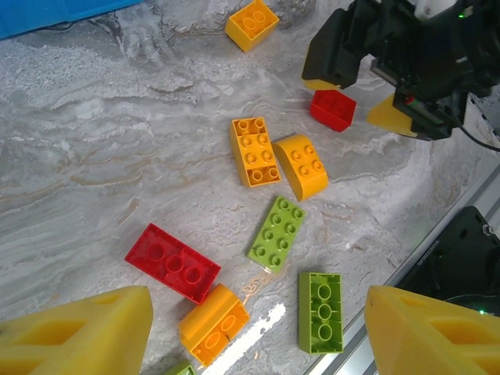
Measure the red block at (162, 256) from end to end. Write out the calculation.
Actual size ≈ 6.2 cm
Endpoints: (138, 241), (209, 286)
Size in pixels = √((209 - 138)² + (286 - 241)²) = 84 px
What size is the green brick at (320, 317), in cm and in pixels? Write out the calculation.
Actual size ≈ 6.4 cm
Endpoints: (319, 273), (321, 353)
Size in pixels = √((321 - 319)² + (353 - 273)²) = 80 px
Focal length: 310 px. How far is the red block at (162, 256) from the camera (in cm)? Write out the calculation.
Distance = focal length × actual size / size in pixels = 310 × 6.2 / 84 = 22.9 cm
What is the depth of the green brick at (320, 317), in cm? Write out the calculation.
Distance = focal length × actual size / size in pixels = 310 × 6.4 / 80 = 24.8 cm
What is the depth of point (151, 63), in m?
0.283
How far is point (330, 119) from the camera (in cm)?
31.7
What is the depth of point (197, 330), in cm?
21.2
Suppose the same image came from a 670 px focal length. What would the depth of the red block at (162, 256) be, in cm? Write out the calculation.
Distance = focal length × actual size / size in pixels = 670 × 6.2 / 84 = 49.5 cm
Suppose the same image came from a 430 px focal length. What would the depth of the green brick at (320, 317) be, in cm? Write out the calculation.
Distance = focal length × actual size / size in pixels = 430 × 6.4 / 80 = 34.4 cm
